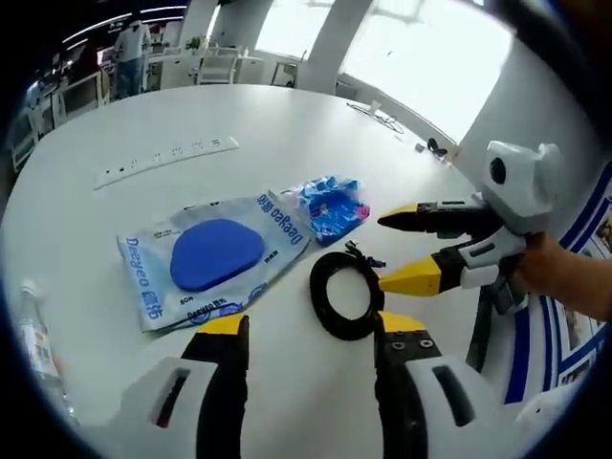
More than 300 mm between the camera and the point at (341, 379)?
no

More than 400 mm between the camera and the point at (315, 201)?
no

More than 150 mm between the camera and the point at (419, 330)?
no

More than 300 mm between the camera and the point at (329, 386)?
no

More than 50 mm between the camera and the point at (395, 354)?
yes

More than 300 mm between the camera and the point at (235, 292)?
no

